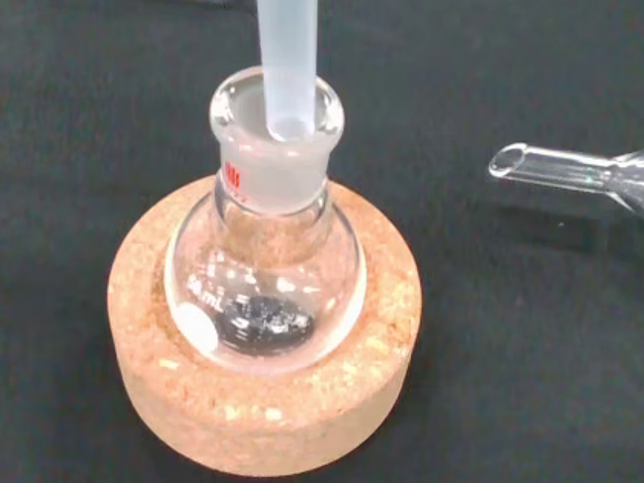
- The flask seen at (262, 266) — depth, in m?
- approximately 0.210 metres
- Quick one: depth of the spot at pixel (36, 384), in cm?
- approximately 24.7 centimetres
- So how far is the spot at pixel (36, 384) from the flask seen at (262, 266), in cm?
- approximately 7.9 centimetres
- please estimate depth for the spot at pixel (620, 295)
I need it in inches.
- approximately 11.0 inches
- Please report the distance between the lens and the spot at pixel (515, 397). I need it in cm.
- approximately 25.5 centimetres
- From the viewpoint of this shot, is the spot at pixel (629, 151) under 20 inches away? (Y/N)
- Y
